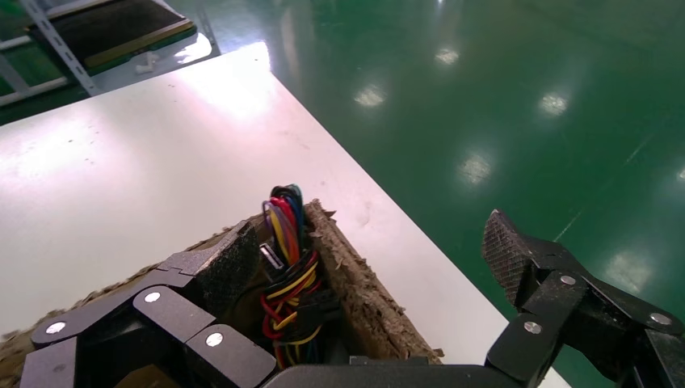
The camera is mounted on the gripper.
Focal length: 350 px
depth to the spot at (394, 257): 0.50 m
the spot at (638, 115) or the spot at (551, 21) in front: The spot at (638, 115)
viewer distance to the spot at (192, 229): 0.55 m
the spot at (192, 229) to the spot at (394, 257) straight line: 0.32 m
